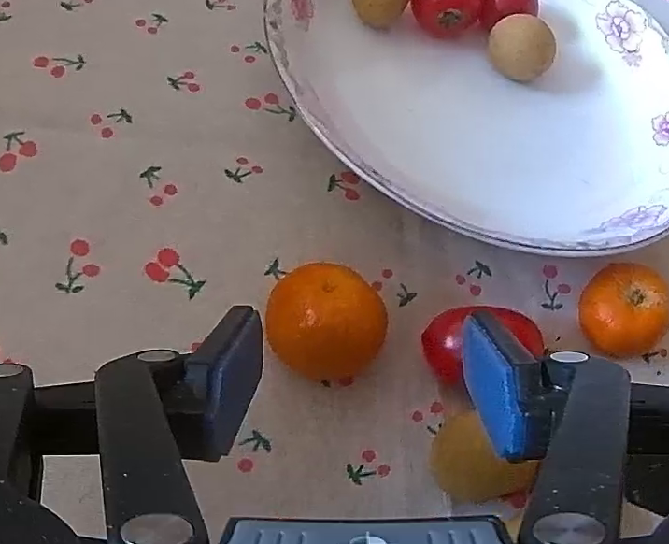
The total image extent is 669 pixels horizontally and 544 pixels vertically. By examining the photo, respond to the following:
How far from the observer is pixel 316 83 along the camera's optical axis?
0.798 feet

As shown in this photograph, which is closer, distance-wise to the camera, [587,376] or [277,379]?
[587,376]

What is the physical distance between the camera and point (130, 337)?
20.2 centimetres

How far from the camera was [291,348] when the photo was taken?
196 mm

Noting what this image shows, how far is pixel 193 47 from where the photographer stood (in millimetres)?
261

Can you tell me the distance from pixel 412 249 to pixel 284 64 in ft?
0.250

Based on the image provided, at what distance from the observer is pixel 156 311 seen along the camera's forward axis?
8.19 inches

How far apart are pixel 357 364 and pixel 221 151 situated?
0.090m

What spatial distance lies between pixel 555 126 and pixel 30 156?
0.668ft

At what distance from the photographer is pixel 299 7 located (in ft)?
0.827

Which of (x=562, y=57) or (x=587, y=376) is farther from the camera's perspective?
(x=562, y=57)

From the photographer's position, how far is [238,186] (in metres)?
0.235

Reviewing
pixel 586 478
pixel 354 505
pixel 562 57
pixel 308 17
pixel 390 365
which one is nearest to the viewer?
pixel 586 478

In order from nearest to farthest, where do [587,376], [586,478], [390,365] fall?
1. [586,478]
2. [587,376]
3. [390,365]

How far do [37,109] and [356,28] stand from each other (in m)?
0.130

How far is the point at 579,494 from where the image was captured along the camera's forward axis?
0.225ft

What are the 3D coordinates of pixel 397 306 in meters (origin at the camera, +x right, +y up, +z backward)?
(0.020, -0.011, -0.229)

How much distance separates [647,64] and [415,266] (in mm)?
153

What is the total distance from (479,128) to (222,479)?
16.2 cm

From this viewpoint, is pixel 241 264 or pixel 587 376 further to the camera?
pixel 241 264

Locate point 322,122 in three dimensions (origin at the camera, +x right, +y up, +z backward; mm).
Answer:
(-4, 48, -222)

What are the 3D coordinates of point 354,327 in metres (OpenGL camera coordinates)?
(0.005, -0.016, -0.195)

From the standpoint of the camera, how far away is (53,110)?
0.230 metres
